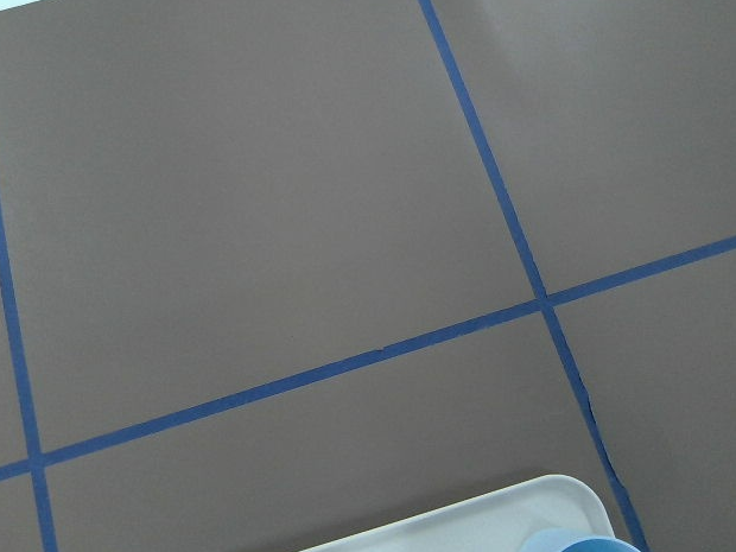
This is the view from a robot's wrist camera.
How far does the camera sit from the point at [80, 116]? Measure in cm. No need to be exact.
About 48 cm.
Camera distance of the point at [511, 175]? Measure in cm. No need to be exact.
About 46 cm.
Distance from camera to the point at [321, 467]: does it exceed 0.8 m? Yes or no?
No.
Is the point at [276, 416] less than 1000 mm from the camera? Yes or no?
Yes.
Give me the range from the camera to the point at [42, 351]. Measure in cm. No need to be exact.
About 43 cm.
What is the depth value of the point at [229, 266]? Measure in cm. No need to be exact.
About 44 cm.
